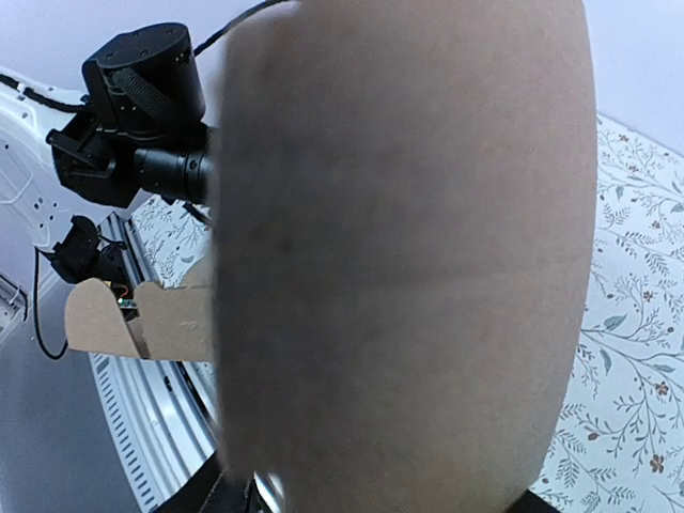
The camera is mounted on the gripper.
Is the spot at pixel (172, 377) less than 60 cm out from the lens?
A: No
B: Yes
B
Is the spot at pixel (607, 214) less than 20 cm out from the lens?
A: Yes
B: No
B
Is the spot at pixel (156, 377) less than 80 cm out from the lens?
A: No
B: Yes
B
